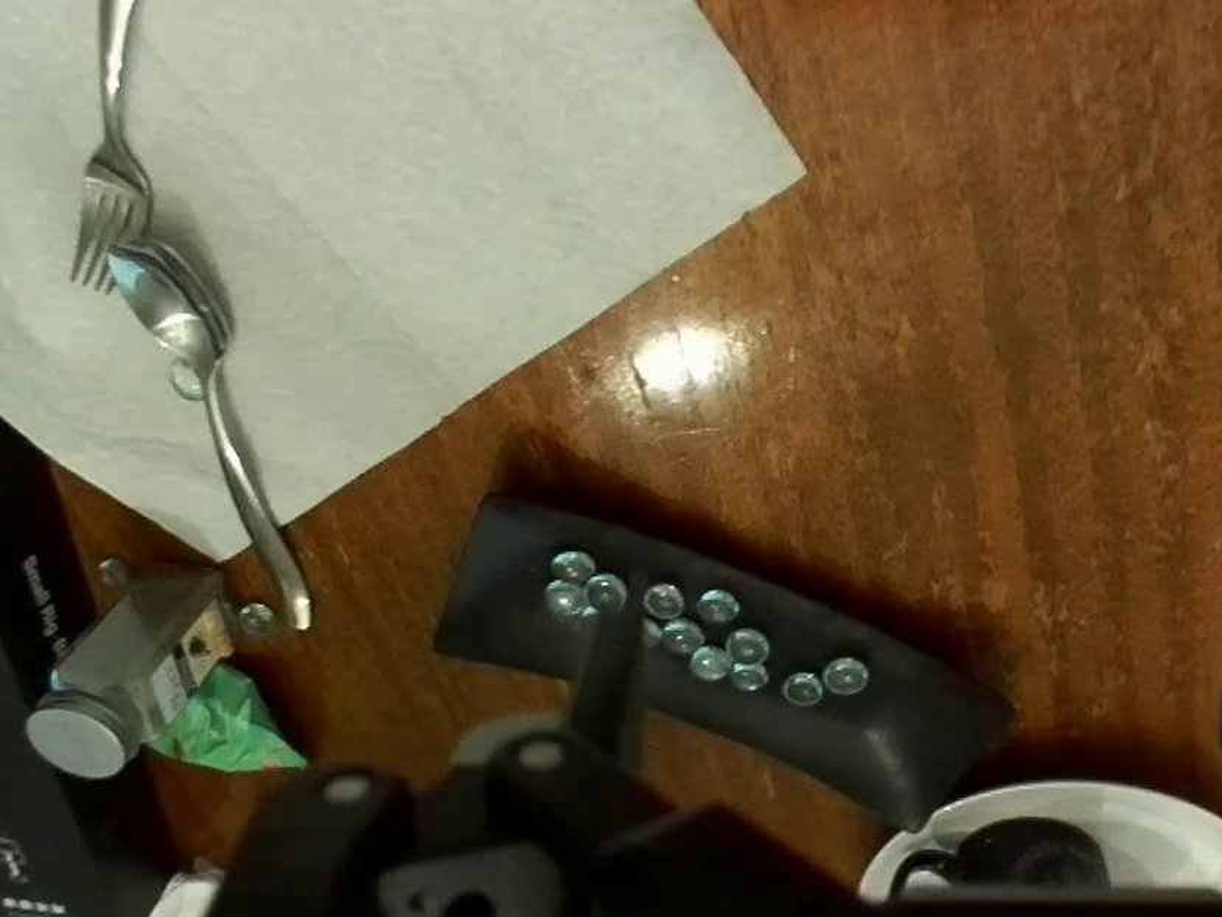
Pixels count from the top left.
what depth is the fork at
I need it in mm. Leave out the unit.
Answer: 417
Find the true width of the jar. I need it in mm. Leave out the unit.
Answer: 55
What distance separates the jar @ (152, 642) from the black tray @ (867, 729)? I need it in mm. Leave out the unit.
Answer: 331
